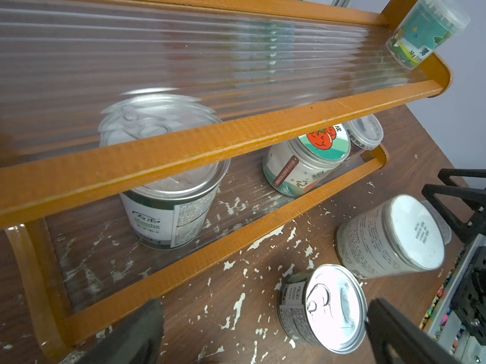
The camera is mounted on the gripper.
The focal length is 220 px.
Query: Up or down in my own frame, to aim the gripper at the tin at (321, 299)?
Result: down
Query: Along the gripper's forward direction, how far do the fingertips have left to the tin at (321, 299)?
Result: 0.080 metres
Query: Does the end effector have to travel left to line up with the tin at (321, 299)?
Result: no
